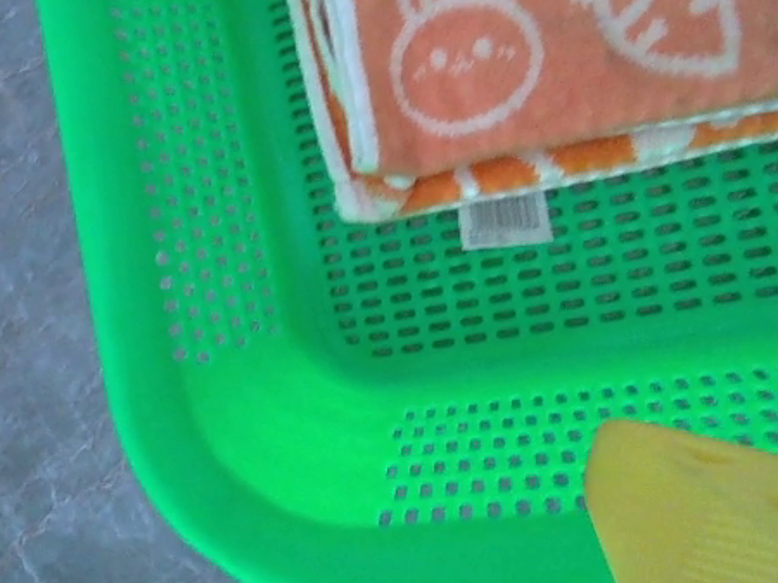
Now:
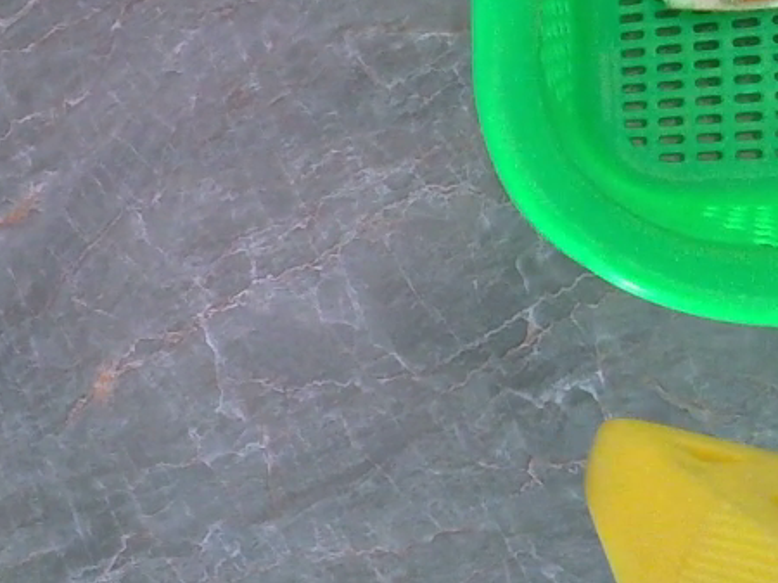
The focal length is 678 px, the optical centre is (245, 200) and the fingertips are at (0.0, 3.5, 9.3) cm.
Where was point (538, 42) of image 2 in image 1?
[178, 350]
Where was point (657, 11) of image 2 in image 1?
[341, 223]
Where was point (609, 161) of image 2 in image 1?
[329, 365]
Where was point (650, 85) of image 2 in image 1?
[352, 287]
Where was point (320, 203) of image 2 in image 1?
[99, 423]
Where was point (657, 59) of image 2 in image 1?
[353, 262]
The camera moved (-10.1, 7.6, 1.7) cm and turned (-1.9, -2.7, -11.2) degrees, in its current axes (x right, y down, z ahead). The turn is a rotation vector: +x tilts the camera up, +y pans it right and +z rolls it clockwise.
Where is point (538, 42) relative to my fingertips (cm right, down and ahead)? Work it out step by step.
Match in image 1: (178, 350)
Lens distortion: small
Corrected for the turn = (178, 350) rotated by (1.9, 2.7, 11.2) degrees = (185, 314)
Parallax in x = 185 - 538 = -353 px
Pixels from centre = 185 - 245 = -60 px
Depth = (focal length × move right - pixels from centre × move ahead) / parallax = (678 × (-10.1) - (-60) × 1.7) / (-353) = (-6847.8 - (-102)) / (-353) = -6745.8 / (-353) = 19.1 cm
Right of the camera = (x - centre x) × depth / focal length = (538 - 245) × 19.1 / 678 = 8.3 cm
Down from the camera = (y - centre y) × depth / focal length = (42 - 200) × 19.1 / 678 = -4.5 cm
From the fingertips = (right, down, depth) - fingertips = (8.3, -4.5, 19.1) - (0.0, 3.5, 9.3) = (8.3, -8.0, 9.8) cm
Would the fingertips close on that exact spot? no
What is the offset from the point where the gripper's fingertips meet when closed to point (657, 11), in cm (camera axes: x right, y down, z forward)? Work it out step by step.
Match in image 1: (341, 223)
Lens distortion: small
Corrected for the turn = (341, 223) rotated by (1.9, 2.7, 11.2) degrees = (369, 222)
Parallax in x = 369 - 657 = -288 px
Pixels from centre = 369 - 245 = 124 px
Depth = (focal length × move right - pixels from centre × move ahead) / parallax = (678 × (-10.1) - 124 × 1.7) / (-288) = (-6847.8 - 210.8) / (-288) = -7058.6 / (-288) = 24.5 cm
Right of the camera ≈ 15.1 cm
Down from the camera ≈ -6.9 cm
From the fingertips = (right, down, depth) - fingertips = (15.1, -6.9, 24.5) - (0.0, 3.5, 9.3) = (15.1, -10.4, 15.2) cm
Would the fingertips close on that exact spot? no
